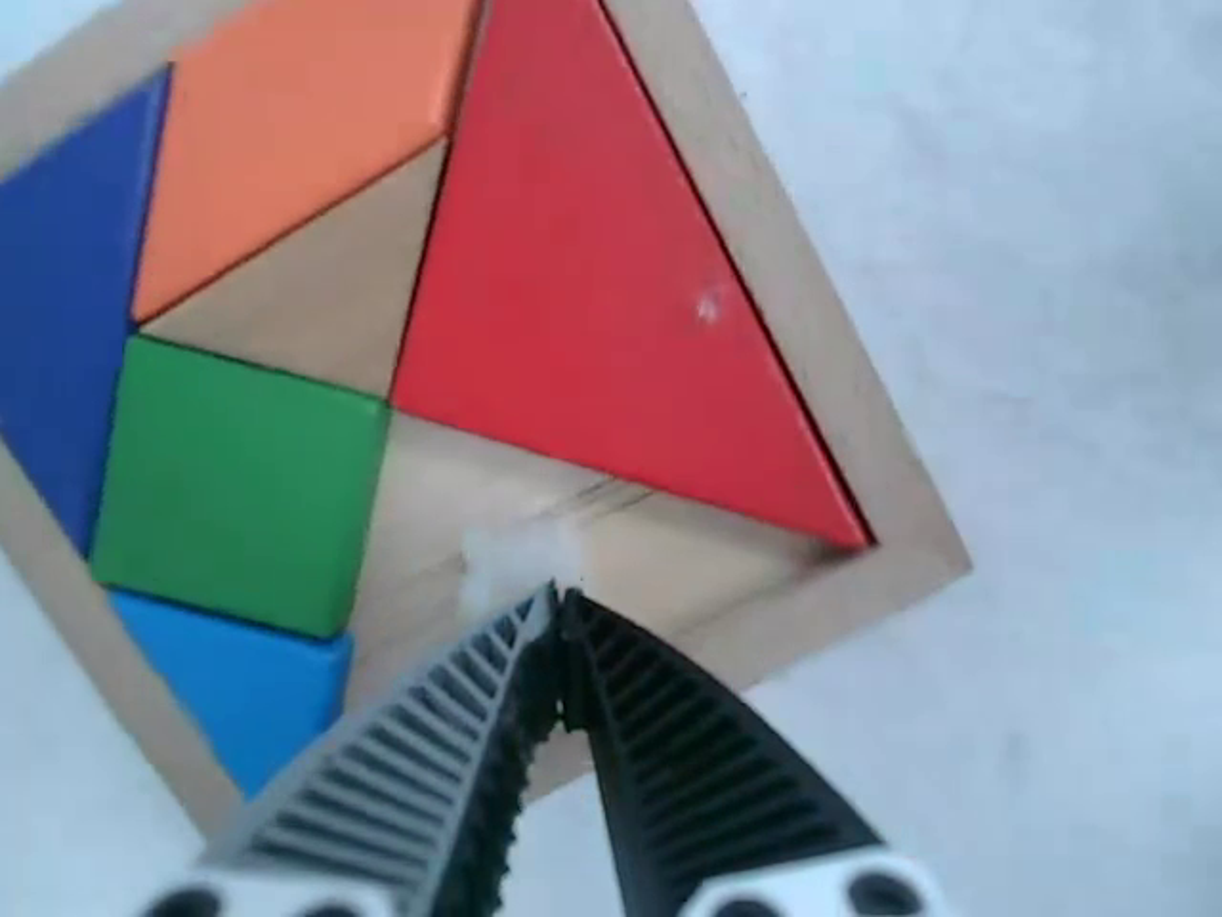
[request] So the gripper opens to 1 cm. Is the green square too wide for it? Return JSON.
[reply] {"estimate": true}
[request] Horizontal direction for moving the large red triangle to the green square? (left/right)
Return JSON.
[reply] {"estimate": "left"}
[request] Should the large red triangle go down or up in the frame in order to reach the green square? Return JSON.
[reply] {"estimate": "down"}
